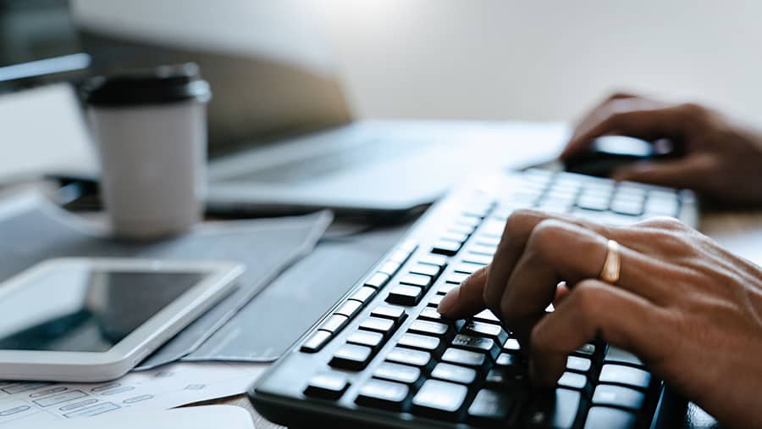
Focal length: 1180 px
**Question:** Identify whichever of the computer mouse @ 616,154 and the gold ring lies farther from the camera.
**Answer:** computer mouse

**Question:** What's the depth of point 630,266 in this frame? Use mm.
**Answer:** 512

**Question:** how far away is the laptop keyboard @ 333,161 from the camera in this shot
Use mm.
**Answer:** 909

**Question:** How far back from the lens is the paper coffee cup? Use mm.
**Answer:** 735

**Question:** how far is it the gold ring @ 611,264 to the laptop keyboard @ 333,161
Use mm.
**Answer:** 427

**Question:** At what distance from the camera does point 34,43 appear? Use mm.
**Answer:** 721

**Question:** Give me the range from the camera to point 153,44. Use mm.
**Answer:** 906

